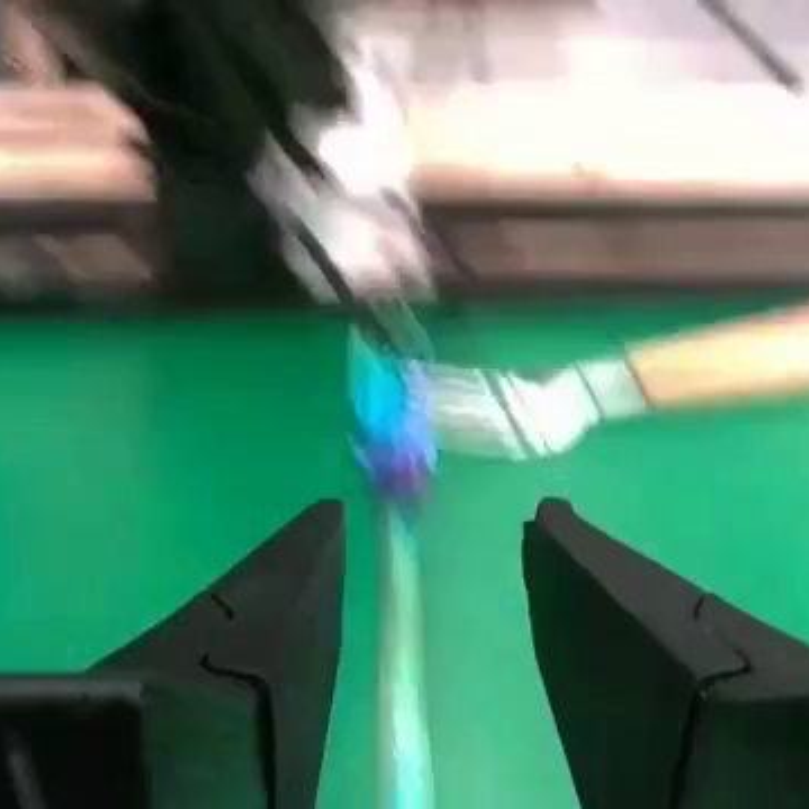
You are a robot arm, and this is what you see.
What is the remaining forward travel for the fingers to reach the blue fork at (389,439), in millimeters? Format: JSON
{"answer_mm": 150}
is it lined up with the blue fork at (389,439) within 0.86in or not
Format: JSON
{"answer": false}
